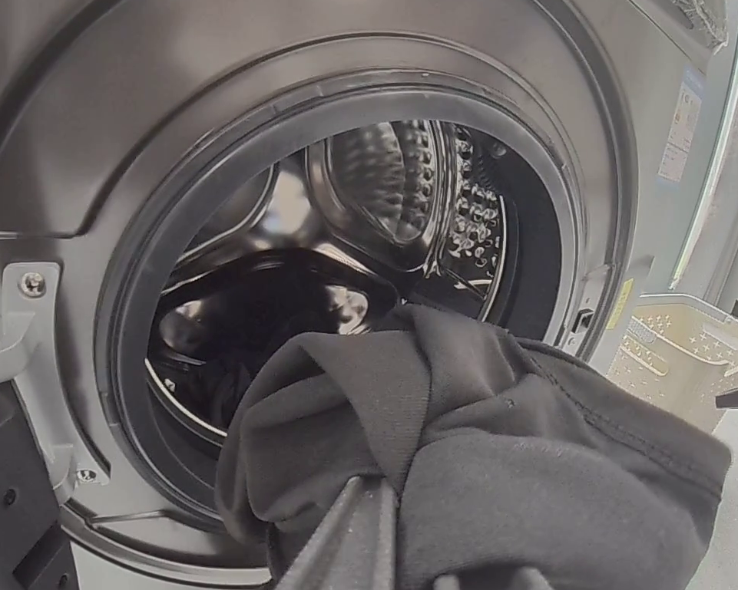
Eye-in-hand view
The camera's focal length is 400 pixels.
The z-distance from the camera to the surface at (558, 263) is 27.3 cm.
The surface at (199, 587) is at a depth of 25.9 cm.
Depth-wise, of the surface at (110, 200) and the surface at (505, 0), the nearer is the surface at (110, 200).
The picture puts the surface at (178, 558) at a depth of 24.1 cm.
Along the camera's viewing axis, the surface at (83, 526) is 19.2 cm out.
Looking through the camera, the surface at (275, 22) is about 12.5 cm away.
